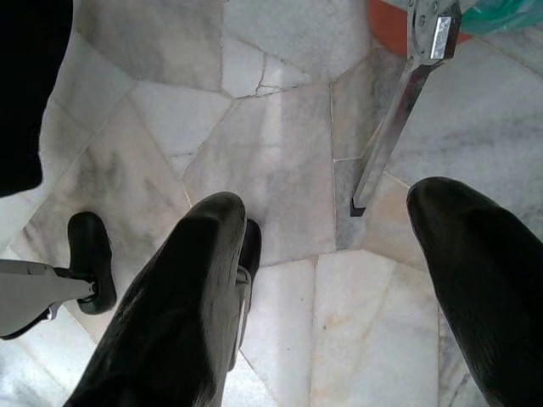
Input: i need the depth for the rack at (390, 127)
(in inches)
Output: Close to 16.6 inches.
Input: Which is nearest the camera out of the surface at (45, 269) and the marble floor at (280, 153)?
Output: That would be the surface at (45, 269).
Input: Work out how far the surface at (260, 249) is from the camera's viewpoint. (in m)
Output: Its depth is about 0.630 meters.
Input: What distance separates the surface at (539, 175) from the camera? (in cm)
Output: Looks like 63.3 centimeters.
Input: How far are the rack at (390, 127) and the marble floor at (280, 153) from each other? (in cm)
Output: About 24.6 centimeters apart.
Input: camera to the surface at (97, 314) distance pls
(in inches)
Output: Roughly 24.8 inches from the viewpoint.
